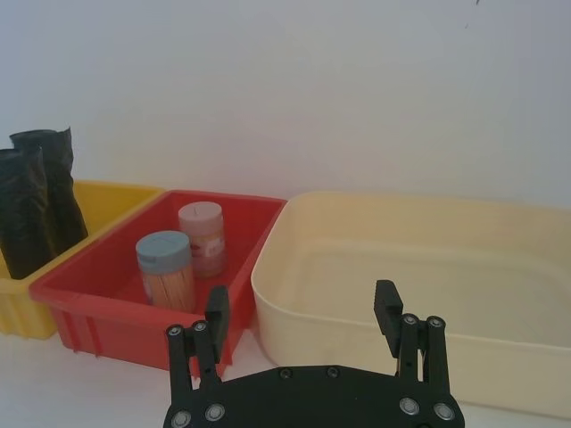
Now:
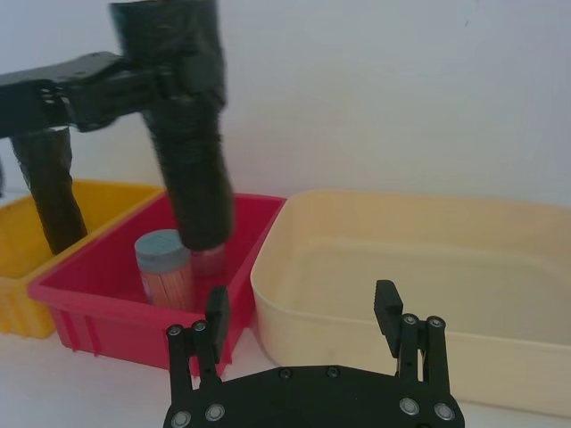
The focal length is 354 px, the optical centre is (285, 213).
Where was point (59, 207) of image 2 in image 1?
[60, 208]
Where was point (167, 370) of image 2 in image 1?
[167, 371]
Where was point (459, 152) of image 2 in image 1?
[459, 153]
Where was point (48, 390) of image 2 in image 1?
[49, 391]
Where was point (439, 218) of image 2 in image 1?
[439, 219]
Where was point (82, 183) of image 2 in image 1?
[83, 184]
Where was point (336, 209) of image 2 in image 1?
[336, 210]
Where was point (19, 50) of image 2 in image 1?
[21, 52]
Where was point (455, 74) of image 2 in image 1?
[455, 76]
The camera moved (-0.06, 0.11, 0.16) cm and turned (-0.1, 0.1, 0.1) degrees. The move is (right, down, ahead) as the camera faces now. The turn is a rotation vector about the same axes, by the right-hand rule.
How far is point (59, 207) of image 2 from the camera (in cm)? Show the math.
In image 1: (60, 208)
Lens distortion: small
Without the rotation = (60, 208) rotated by (0.1, -0.1, -0.1) degrees = (59, 208)
Parallax in y = 208 - 207 = 1 px, too small to triangulate
Depth by eye ≈ 43.5 cm
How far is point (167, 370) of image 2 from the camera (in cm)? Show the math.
In image 1: (167, 371)
Lens distortion: small
Without the rotation = (167, 371) rotated by (0.1, -0.1, -0.1) degrees = (167, 371)
Parallax in y = 371 - 370 = 1 px, too small to triangulate
Depth by eye ≈ 30.3 cm
